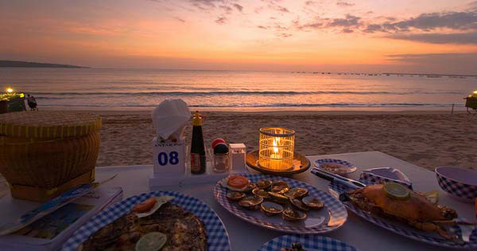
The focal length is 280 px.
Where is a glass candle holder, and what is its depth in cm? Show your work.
Location: (276, 148)
Edge pixels: (276, 127), (277, 170)
Apparent span = sqrt((277 - 276)^2 + (170 - 127)^2) = 43 px
True span ≈ 12.6 cm
Depth = focal length * true span / apparent span = 280 * 12.6 / 43 = 82.0 cm
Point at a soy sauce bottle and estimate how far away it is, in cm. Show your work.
Location: (197, 147)
Edge pixels: (196, 111), (198, 174)
Apparent span = sqrt((198 - 196)^2 + (174 - 111)^2) = 63 px
True span ≈ 17.8 cm
Depth = focal length * true span / apparent span = 280 * 17.8 / 63 = 79.1 cm
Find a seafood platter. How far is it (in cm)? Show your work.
Location: (281, 204)
Edge pixels: (214, 188), (346, 218)
Apparent span = sqrt((346 - 214)^2 + (218 - 188)^2) = 135 px
True span ≈ 31.1 cm
Depth = focal length * true span / apparent span = 280 * 31.1 / 135 = 64.5 cm
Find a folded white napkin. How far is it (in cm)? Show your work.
Location: (170, 118)
Edge pixels: (157, 135), (184, 102)
Apparent span = sqrt((184 - 157)^2 + (135 - 102)^2) = 43 px
True span ≈ 11.2 cm
Depth = focal length * true span / apparent span = 280 * 11.2 / 43 = 72.9 cm
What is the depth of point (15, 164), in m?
0.59
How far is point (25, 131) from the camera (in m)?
0.56
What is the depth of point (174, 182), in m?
0.77
